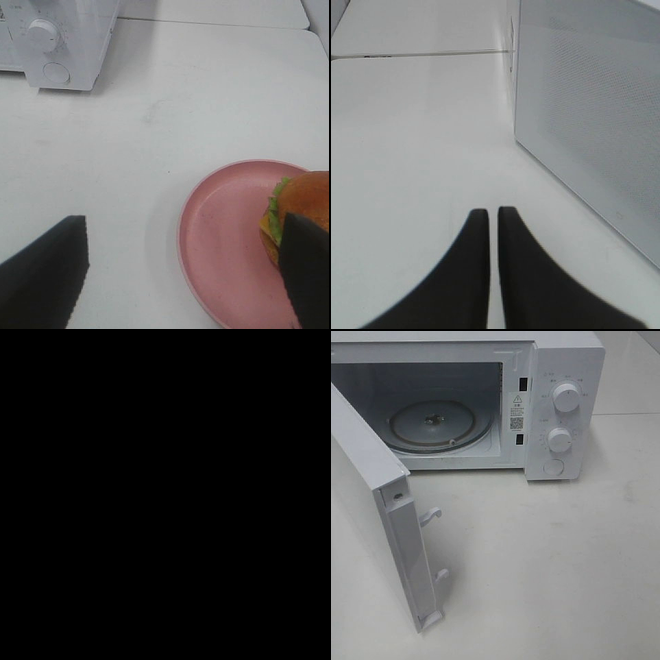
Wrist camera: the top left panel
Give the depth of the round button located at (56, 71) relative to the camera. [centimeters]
Approximately 49.2cm.

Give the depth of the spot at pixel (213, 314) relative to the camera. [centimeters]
Approximately 30.8cm.

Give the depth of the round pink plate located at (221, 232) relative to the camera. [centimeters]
Approximately 37.7cm.

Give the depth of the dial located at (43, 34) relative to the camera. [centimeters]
Approximately 42.8cm.

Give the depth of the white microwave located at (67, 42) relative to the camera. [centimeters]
Approximately 45.3cm.

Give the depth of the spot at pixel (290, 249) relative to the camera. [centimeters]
Approximately 11.0cm.

